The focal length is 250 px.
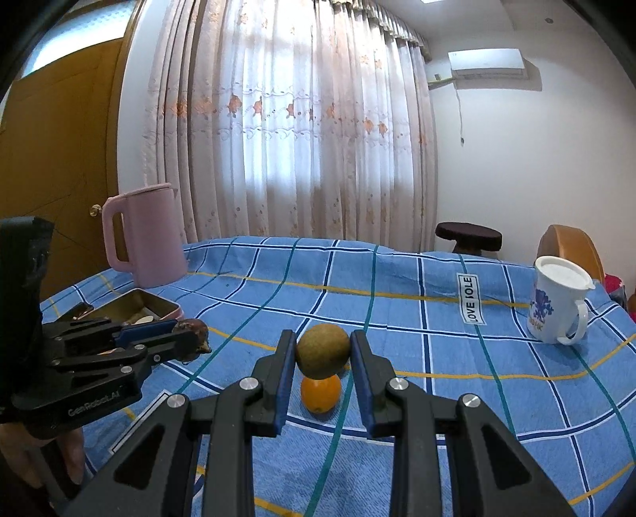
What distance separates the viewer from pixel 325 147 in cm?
134.7

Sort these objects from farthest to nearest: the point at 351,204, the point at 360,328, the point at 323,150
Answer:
the point at 351,204, the point at 323,150, the point at 360,328

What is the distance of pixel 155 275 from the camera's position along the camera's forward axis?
0.44 metres

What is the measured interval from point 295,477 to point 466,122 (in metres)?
2.72

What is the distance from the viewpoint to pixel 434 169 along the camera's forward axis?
2.04 m

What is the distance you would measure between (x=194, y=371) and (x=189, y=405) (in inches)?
7.59

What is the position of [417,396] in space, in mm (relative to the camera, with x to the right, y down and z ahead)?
(32, 40, 69)

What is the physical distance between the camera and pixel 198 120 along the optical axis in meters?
0.86

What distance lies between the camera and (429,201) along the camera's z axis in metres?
2.15

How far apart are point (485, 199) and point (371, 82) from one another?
149.4 cm

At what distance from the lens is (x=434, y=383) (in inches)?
7.82

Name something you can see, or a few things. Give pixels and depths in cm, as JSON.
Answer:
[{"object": "pink jug", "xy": [145, 238], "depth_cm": 41.0}, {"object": "greenish-brown fruit", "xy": [323, 350], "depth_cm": 10.3}, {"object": "dark stool", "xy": [469, 235], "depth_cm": 165.8}, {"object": "tin box", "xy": [139, 304], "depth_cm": 32.5}, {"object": "orange", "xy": [320, 391], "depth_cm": 17.9}]

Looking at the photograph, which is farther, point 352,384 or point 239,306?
point 239,306

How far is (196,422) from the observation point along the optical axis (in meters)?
0.06

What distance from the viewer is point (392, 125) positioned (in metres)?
1.68

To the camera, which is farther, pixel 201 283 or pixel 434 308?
pixel 201 283

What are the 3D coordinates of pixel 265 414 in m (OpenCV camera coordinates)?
(-0.018, 0.045, 0.068)

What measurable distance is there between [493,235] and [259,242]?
191.0cm
